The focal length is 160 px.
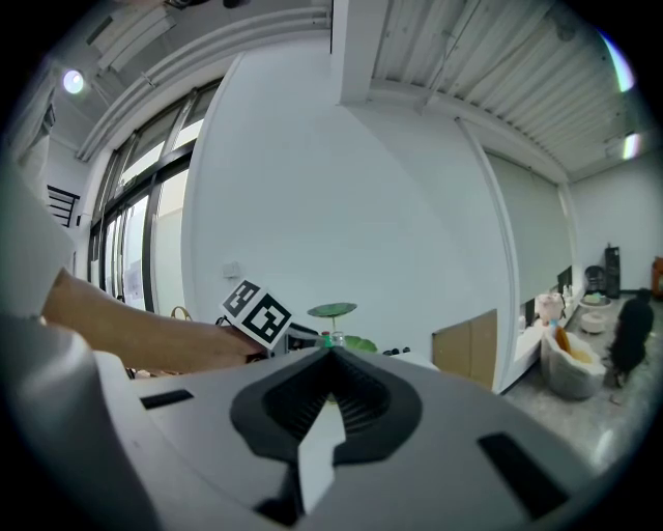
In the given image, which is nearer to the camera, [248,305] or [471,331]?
[248,305]

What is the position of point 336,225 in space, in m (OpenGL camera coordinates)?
(0.012, 0.225, -0.815)

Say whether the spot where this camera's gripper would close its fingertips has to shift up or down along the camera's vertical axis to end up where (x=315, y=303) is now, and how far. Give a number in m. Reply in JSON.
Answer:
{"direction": "down", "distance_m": 0.129}

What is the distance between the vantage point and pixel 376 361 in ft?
0.270

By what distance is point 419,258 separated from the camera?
2.707 ft

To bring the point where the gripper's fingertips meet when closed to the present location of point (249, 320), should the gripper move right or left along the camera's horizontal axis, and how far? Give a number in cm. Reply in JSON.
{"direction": "left", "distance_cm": 9.8}

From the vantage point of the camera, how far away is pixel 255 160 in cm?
81.5

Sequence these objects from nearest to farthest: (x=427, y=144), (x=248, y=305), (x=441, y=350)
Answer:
(x=248, y=305), (x=441, y=350), (x=427, y=144)

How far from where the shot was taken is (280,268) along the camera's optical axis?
0.791 m

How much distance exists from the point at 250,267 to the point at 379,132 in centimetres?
122.3

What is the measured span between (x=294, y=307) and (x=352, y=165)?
882 millimetres

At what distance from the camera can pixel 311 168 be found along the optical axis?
0.827 meters

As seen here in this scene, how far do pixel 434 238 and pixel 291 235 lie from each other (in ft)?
2.721

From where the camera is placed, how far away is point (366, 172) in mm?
842

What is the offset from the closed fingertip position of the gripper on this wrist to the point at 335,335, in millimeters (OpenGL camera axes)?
(10, -112, -258)

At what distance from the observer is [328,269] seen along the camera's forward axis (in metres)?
0.801

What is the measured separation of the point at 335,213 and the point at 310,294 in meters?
0.450

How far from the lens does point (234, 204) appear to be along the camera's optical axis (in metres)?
0.797

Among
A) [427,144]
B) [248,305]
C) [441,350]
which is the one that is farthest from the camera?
[427,144]

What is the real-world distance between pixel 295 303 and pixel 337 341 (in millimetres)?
480

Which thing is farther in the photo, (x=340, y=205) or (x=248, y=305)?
(x=340, y=205)

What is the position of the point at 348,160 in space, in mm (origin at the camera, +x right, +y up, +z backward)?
(90, 656, -842)

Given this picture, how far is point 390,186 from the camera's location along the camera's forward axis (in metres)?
0.844

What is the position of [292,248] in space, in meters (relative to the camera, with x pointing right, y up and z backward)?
(-0.215, 0.102, -0.799)

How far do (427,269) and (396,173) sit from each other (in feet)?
2.013

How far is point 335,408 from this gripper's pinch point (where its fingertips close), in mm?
440

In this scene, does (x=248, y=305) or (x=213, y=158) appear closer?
(x=248, y=305)
